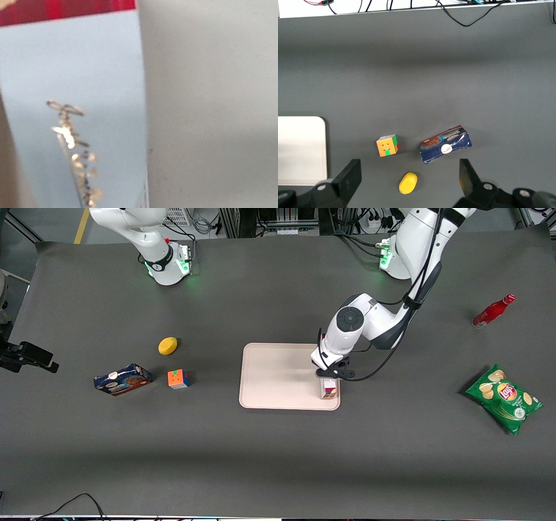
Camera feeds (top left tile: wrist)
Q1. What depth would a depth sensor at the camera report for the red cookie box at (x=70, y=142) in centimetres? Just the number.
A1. 10.8

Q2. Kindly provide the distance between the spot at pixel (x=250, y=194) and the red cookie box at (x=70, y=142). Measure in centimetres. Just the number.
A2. 12.0

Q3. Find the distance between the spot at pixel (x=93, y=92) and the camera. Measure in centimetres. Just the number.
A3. 10.8

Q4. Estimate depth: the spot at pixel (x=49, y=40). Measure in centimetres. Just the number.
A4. 10.6

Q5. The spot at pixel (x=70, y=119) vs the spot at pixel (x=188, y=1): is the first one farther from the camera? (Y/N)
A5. N

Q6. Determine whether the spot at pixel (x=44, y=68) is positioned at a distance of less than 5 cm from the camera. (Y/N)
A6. N

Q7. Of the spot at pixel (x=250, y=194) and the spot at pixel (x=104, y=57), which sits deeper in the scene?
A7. spot at pixel (x=250, y=194)

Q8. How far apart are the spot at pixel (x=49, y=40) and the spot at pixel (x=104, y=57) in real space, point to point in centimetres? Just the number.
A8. 1.4

